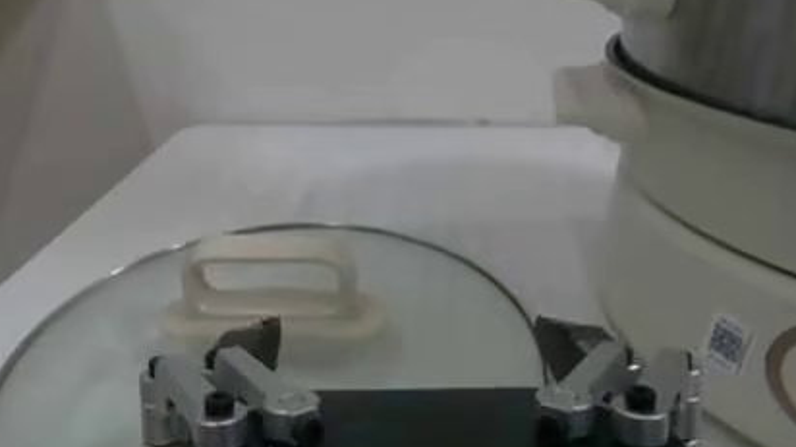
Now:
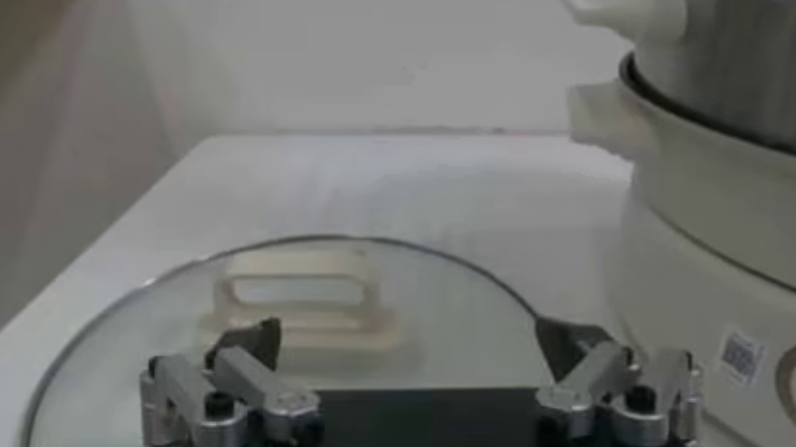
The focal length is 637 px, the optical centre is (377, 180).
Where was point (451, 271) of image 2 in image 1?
[432, 260]
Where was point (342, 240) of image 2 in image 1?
[321, 229]
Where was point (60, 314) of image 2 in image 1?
[25, 302]
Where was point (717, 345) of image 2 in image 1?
[705, 332]
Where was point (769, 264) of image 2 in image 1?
[760, 245]
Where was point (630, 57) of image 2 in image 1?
[617, 38]
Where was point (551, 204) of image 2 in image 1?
[536, 194]
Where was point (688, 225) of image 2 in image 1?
[676, 207]
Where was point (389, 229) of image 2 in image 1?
[369, 218]
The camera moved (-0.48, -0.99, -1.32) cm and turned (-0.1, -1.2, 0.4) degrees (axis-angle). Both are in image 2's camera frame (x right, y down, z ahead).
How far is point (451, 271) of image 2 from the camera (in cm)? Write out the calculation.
Same point in image 1: (432, 260)
Lens distortion: small
Without the rotation = (432, 260) rotated by (0.1, 1.2, -0.4) degrees = (446, 259)
Disparity in y = 259 - 271 = -12 px
Pixels from centre = 259 - 180 = 79 px
Depth = (focal length * move down - pixels from centre * move ahead) / disparity = (637 * (-0.99) - 79 * (-1.32)) / (-12) = (-630.63 - (-104.28)) / (-12) = -526.35 / (-12) = 43.9 cm
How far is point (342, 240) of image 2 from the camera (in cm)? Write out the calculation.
Same point in image 1: (321, 229)
Lens distortion: small
Without the rotation = (321, 229) rotated by (0.1, 1.2, -0.4) degrees = (335, 228)
Disparity in y = 228 - 240 = -12 px
Pixels from centre = 228 - 180 = 48 px
Depth = (focal length * move down - pixels from centre * move ahead) / disparity = (637 * (-0.99) - 48 * (-1.32)) / (-12) = (-630.63 - (-63.36)) / (-12) = -567.27 / (-12) = 47.3 cm
